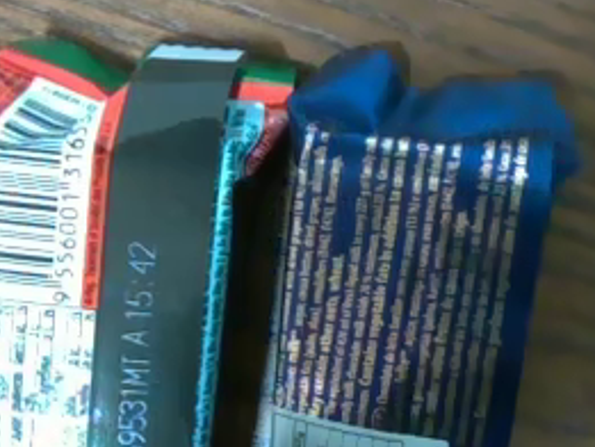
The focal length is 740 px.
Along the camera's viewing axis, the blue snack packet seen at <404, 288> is 3in out.
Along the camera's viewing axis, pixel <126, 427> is 4in out.
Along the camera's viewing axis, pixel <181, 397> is 4in out.
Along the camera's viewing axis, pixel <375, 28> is 4in out.
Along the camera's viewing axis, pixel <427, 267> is 3in out.
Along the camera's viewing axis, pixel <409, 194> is 3in out.
